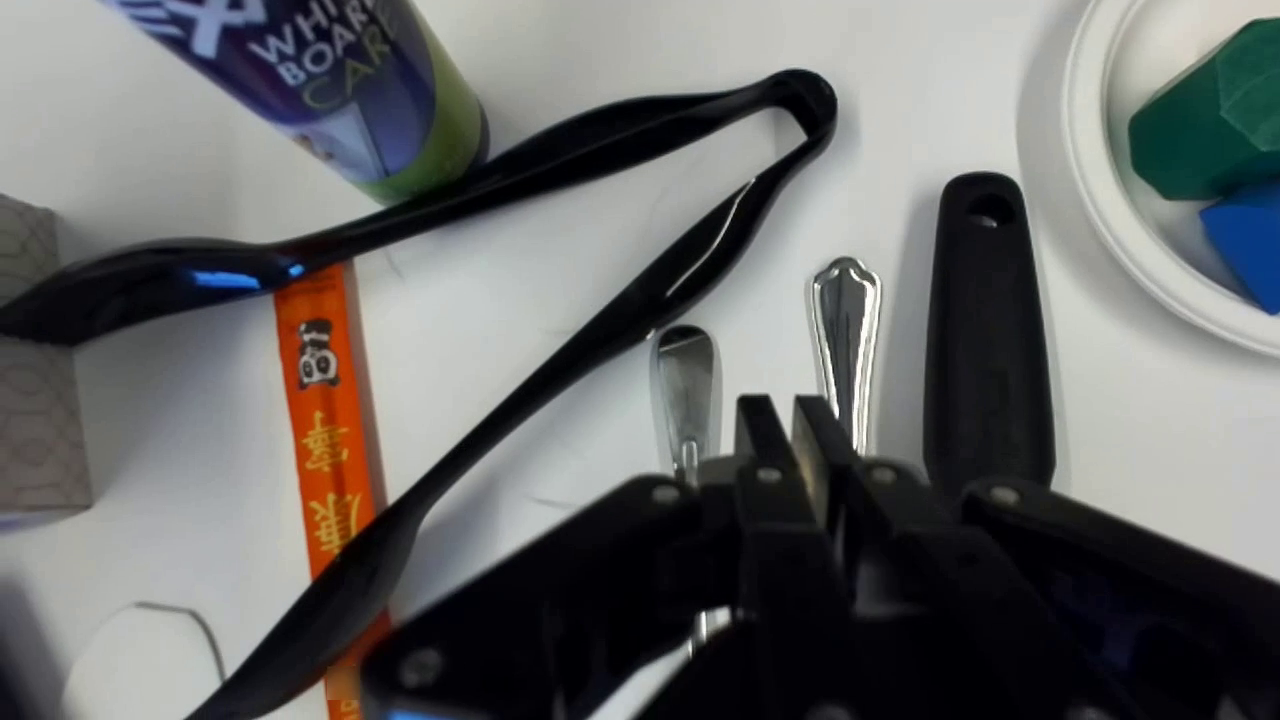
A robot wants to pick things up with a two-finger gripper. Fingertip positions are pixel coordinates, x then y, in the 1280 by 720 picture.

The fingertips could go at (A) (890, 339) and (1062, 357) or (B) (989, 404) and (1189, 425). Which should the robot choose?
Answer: A

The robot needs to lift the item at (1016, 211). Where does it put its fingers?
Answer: [[886, 322], [1063, 329]]

